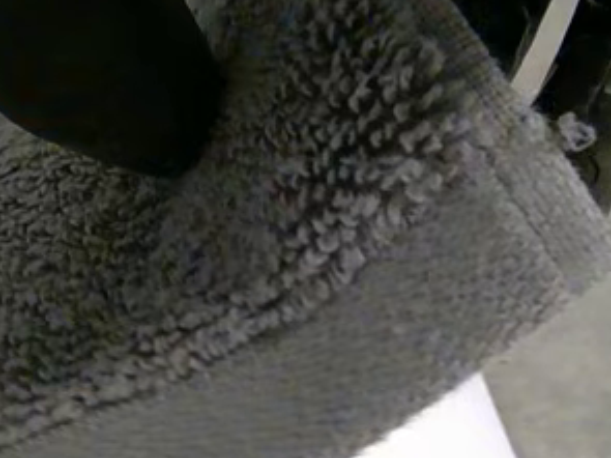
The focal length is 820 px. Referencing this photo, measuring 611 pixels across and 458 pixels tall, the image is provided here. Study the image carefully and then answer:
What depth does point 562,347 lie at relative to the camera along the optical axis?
59.0cm

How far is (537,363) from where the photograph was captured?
1.967ft

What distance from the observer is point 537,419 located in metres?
0.602

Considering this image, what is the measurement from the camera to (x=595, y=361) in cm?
57.9

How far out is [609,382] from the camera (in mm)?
575

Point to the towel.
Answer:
(42, 330)
